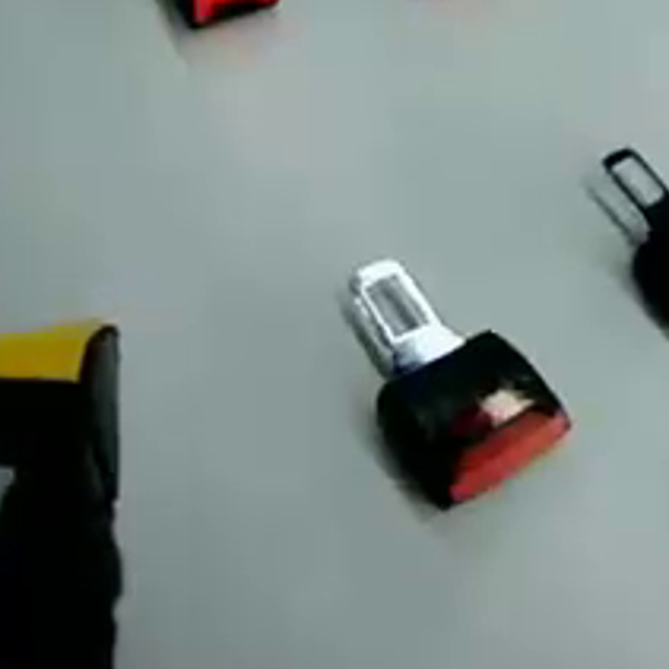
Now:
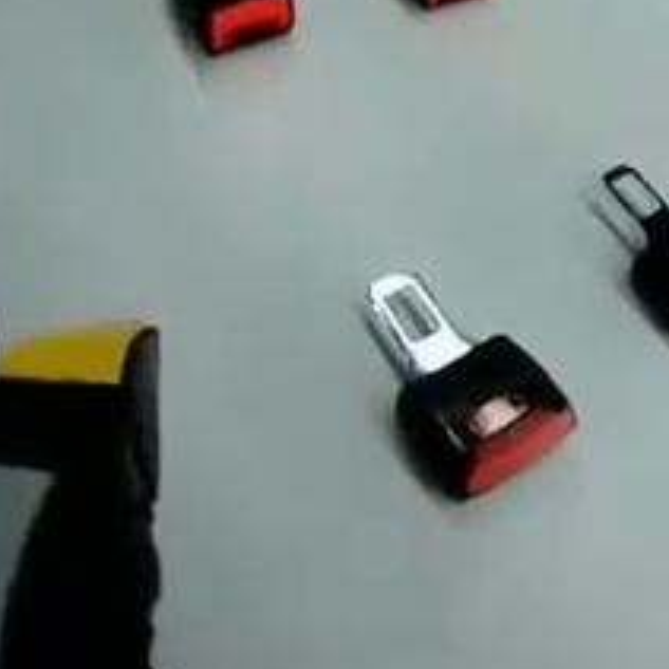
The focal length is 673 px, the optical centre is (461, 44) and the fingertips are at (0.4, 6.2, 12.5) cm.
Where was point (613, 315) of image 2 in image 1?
[612, 309]
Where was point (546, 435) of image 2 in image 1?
[538, 439]
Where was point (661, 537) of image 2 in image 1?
[662, 545]
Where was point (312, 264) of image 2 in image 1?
[294, 252]
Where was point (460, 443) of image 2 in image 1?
[444, 447]
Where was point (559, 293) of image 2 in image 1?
[555, 285]
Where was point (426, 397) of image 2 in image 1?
[408, 396]
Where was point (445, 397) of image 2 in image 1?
[429, 397]
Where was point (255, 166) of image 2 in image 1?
[236, 146]
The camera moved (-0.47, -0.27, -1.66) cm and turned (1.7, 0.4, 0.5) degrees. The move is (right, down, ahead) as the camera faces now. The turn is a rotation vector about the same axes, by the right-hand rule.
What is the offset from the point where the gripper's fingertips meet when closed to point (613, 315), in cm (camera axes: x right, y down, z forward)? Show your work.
Match in image 1: (612, 309)
Lens distortion: too large to triangulate
Depth by eye ≈ 25.4 cm
Right of the camera ≈ 6.2 cm
Down from the camera ≈ 11.1 cm
From the fingertips = (right, down, depth) − fingertips = (6.2, 11.1, 25.4) − (0.4, 6.2, 12.5) = (5.8, 4.9, 12.9) cm
Between the fingers? no
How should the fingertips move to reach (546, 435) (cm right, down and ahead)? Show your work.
Match in image 1: (538, 439)
Lens distortion: too large to triangulate
Depth by eye ≈ 19.3 cm
Right of the camera ≈ 2.8 cm
Down from the camera ≈ 12.9 cm
From the fingertips = (right, down, depth) − fingertips = (2.8, 12.9, 19.3) − (0.4, 6.2, 12.5) = (2.4, 6.7, 6.8) cm
Between the fingers? no
